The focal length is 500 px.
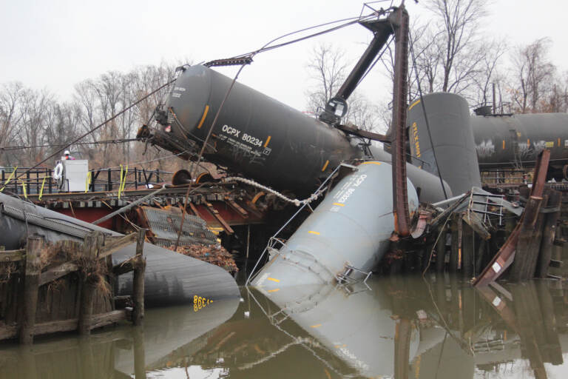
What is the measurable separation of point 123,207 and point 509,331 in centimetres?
839

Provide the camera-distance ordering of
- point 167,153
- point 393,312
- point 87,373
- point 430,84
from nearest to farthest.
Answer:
point 87,373, point 393,312, point 430,84, point 167,153

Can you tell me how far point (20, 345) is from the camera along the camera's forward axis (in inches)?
267

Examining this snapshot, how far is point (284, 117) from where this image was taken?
1448 centimetres

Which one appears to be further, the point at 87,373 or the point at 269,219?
the point at 269,219

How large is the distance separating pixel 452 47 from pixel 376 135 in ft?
86.5

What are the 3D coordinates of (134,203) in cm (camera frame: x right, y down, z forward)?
(-354, 34, 1191)

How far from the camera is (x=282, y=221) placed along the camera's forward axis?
626 inches

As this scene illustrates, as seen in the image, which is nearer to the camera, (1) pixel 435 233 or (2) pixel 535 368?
(2) pixel 535 368

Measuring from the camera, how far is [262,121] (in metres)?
14.0

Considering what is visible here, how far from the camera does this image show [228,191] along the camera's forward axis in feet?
49.1

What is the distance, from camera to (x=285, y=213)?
15859mm

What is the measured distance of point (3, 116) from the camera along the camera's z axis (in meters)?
56.9

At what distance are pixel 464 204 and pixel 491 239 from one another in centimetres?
115

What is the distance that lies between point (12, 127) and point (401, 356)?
187ft

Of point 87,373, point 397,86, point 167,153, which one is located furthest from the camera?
point 167,153

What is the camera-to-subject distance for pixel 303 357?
21.9ft

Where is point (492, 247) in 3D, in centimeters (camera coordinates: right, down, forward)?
(557, 155, 1345)

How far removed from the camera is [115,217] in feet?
41.8

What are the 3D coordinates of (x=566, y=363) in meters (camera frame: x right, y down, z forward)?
(3.60, 2.21, 6.42)

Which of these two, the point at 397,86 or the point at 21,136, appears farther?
the point at 21,136

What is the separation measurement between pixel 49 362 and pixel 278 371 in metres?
2.88

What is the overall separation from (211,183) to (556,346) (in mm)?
10260
